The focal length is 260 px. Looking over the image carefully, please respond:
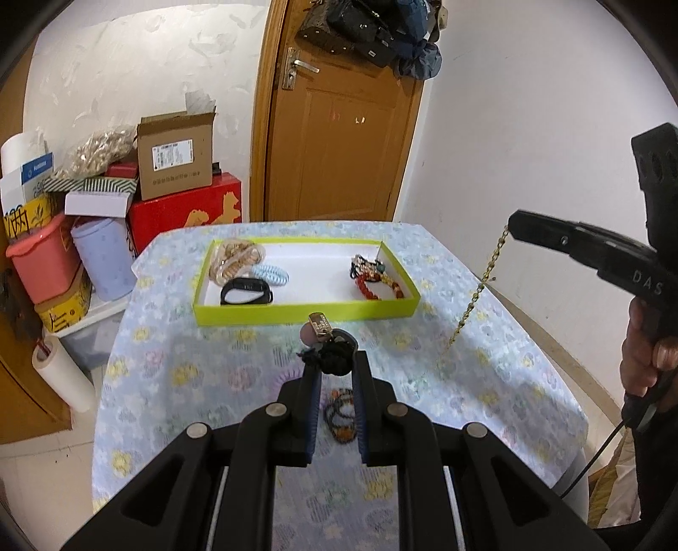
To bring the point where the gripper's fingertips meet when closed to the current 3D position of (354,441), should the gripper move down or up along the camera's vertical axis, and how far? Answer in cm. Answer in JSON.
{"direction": "down", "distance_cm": 9.7}

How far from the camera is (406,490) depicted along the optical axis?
0.05 m

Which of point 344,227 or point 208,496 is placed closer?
point 208,496

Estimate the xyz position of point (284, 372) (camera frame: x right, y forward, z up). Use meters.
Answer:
(-0.050, 0.246, -0.081)

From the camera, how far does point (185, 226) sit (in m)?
0.74

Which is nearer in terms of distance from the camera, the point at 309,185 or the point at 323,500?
the point at 323,500

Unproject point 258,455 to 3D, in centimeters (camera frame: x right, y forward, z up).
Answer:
(-2.0, 5.7, -4.4)

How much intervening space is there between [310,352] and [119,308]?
0.78 m

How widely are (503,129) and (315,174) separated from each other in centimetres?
97.3

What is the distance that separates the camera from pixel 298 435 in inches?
2.78

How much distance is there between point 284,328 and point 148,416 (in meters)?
0.18

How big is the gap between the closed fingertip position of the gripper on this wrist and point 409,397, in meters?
0.15

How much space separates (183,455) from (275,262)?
1.180ft

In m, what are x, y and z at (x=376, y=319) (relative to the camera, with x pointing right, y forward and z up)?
(0.053, 0.329, -0.036)

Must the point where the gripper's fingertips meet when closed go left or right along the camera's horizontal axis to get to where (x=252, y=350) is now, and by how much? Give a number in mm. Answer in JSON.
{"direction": "left", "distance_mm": 87}

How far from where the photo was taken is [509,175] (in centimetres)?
97.0

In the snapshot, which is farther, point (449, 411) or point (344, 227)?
point (344, 227)

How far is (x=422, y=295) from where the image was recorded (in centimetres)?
38.5

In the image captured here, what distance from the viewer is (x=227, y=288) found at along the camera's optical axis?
31.7 centimetres

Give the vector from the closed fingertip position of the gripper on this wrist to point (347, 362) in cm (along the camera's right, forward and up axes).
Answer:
(0.7, 0.4, -0.3)

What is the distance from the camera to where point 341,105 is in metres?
0.92

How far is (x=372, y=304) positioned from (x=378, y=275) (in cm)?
9.3

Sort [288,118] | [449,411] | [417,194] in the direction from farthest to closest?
[417,194], [288,118], [449,411]

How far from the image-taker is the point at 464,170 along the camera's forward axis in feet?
3.84

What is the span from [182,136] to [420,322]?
0.79 meters

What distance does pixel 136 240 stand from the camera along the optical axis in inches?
25.09

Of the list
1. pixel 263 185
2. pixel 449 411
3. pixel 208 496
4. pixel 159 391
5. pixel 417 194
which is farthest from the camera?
pixel 417 194
